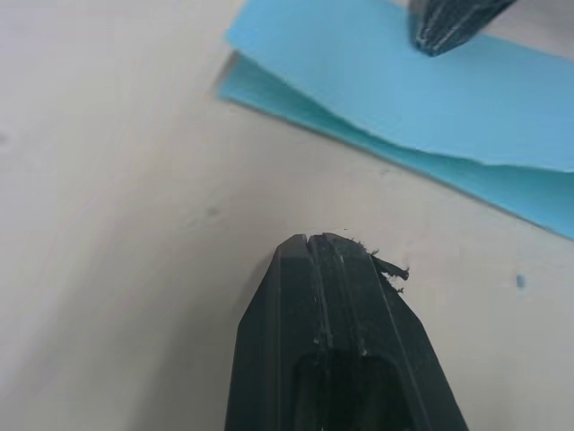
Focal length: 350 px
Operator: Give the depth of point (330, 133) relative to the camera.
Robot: ~11.5 centimetres
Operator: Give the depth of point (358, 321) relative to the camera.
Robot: ~6.1 centimetres
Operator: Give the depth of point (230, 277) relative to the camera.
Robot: ~9.6 centimetres
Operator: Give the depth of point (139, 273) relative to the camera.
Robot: ~9.4 centimetres
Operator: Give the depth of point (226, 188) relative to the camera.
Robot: ~10.8 centimetres
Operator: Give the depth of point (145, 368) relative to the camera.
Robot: ~8.2 centimetres
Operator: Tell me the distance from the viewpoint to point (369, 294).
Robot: ~6.5 centimetres
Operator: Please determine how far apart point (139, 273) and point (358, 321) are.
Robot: ~6.2 centimetres
